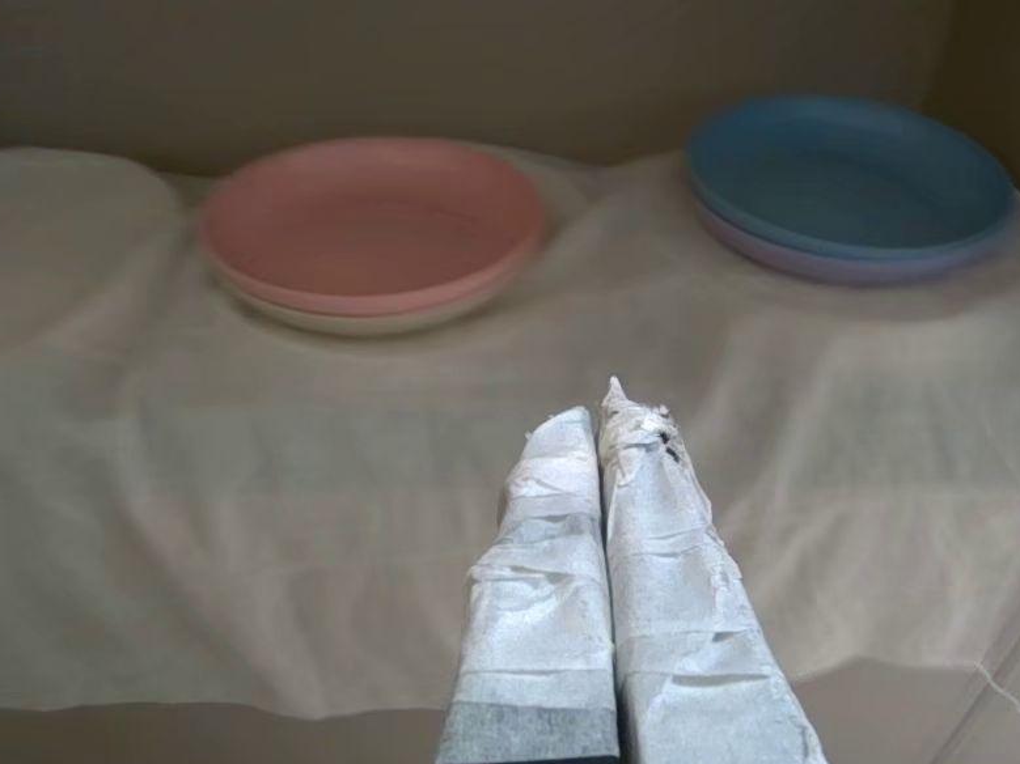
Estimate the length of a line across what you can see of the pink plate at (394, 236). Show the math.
True size ≈ 18.5 cm
Edge pixels: (202, 236), (546, 236)
Apparent size = 546 - 202 = 344 px
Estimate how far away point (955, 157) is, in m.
0.519
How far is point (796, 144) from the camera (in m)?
0.553
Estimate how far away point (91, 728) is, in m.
0.596
